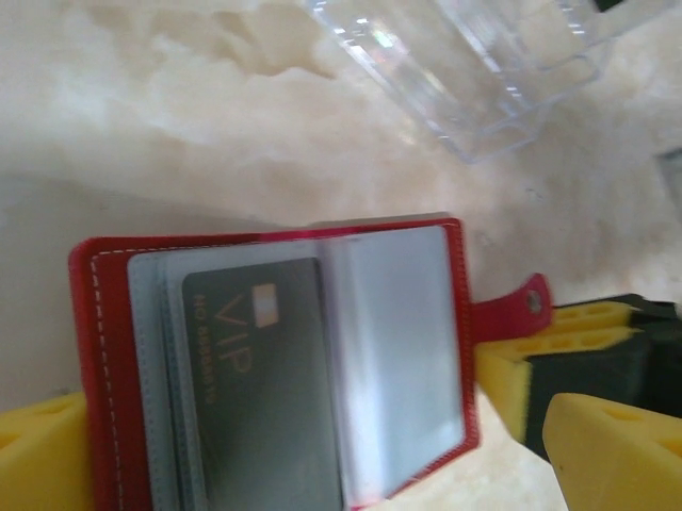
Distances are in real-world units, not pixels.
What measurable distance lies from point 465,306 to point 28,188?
0.16 m

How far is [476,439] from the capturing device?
18.5cm

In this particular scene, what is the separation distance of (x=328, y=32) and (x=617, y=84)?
25.1cm

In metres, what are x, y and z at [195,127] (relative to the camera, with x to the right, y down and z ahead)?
(-0.042, -0.040, 0.127)

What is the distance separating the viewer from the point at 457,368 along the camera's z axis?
176mm

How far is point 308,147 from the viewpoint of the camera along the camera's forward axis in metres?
0.15

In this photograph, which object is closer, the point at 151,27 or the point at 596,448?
the point at 596,448

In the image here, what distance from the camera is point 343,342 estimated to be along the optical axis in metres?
0.14

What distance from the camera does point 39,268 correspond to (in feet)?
0.34

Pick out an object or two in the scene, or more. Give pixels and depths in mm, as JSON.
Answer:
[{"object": "tray", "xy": [500, 96], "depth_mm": 215}]

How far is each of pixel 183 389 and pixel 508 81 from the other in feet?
0.71

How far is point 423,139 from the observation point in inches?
7.17

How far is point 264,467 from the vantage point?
0.11 meters

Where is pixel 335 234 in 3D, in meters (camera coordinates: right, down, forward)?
(0.000, -0.009, 0.149)

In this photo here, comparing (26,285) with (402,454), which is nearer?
(26,285)

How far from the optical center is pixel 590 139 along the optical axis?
27.0 centimetres

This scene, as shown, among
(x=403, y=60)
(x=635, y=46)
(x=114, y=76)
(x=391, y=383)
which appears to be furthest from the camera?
(x=635, y=46)

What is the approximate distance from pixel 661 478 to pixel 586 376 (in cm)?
8.5
